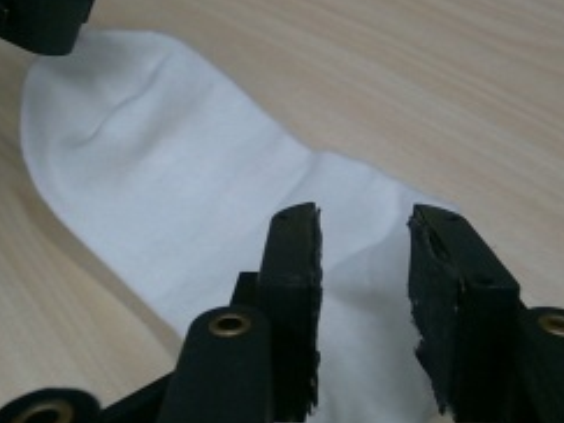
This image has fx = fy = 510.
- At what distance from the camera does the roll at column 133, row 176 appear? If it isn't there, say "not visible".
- not visible
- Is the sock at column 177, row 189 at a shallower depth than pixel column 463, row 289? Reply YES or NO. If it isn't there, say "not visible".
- NO
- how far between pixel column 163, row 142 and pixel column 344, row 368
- ~10.8 centimeters
